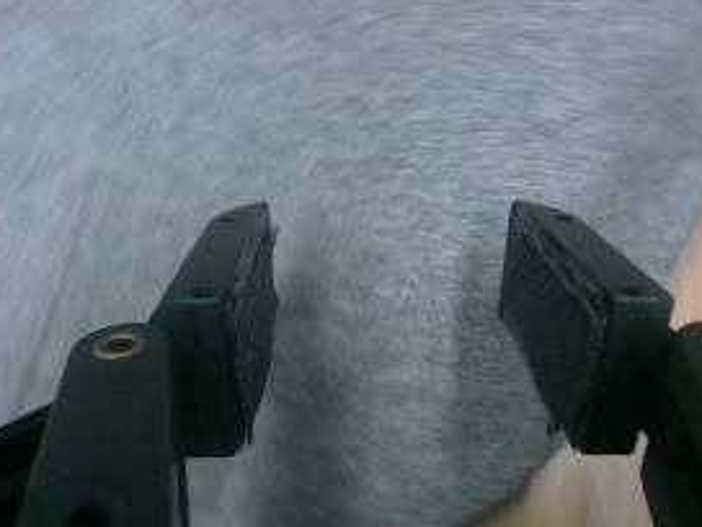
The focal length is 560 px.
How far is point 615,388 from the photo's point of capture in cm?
8.0

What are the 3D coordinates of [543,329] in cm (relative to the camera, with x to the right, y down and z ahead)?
(3.2, 1.1, 9.3)

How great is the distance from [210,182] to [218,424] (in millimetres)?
62

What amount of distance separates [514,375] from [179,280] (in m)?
0.062

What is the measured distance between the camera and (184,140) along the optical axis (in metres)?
0.129

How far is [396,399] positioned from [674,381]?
4.7 centimetres

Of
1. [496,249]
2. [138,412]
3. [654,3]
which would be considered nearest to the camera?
[138,412]

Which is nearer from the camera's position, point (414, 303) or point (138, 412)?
point (138, 412)

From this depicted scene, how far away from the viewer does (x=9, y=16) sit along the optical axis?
149 millimetres

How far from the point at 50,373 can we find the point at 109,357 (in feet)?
0.138

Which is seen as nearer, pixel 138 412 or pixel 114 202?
pixel 138 412

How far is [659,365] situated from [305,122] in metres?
0.092

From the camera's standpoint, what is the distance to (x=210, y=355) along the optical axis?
0.078 m

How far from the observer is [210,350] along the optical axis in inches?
3.05

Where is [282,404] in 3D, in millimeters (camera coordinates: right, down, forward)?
(-12, 25, 100)

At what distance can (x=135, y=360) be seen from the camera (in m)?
0.070

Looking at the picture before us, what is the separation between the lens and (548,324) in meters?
0.091

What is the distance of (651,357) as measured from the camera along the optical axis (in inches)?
3.02

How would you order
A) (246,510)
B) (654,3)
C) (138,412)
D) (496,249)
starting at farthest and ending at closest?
(654,3), (496,249), (246,510), (138,412)

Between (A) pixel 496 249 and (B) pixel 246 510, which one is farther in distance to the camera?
(A) pixel 496 249

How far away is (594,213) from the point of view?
0.401 ft

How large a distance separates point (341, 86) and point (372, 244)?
0.048 metres

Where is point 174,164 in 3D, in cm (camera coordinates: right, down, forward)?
(-4.0, -2.3, 12.7)
